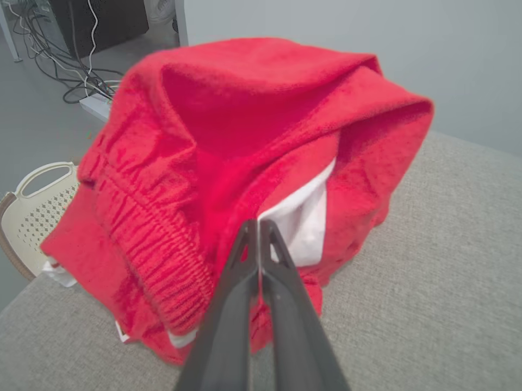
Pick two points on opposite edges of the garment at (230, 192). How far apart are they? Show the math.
Physical size ~ 17.2 cm
Edge pixels: (152, 348), (305, 46)
Size in the image = sqrt((305 - 152)**2 + (348 - 46)**2) = 339 px
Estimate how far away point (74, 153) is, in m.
0.789
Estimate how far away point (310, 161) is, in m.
0.112
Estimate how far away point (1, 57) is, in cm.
117.1
